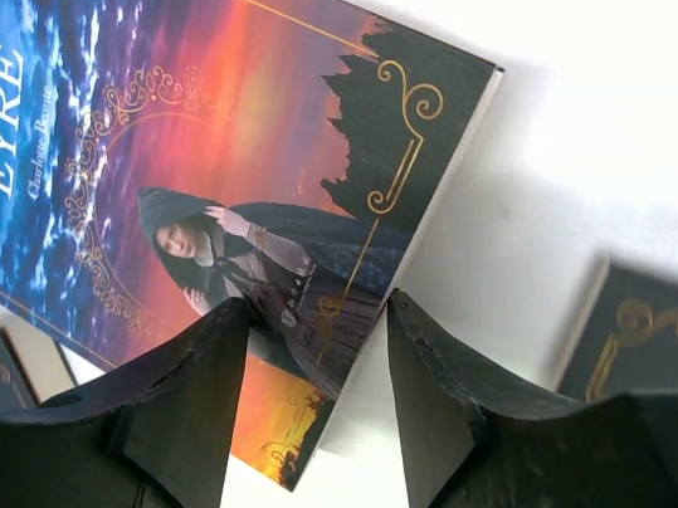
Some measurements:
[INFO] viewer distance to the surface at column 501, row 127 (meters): 0.134
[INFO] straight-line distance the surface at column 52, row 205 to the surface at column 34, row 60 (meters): 0.045
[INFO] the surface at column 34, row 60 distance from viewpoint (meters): 0.147
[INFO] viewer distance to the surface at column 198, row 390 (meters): 0.097
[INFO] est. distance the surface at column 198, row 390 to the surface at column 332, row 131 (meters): 0.068
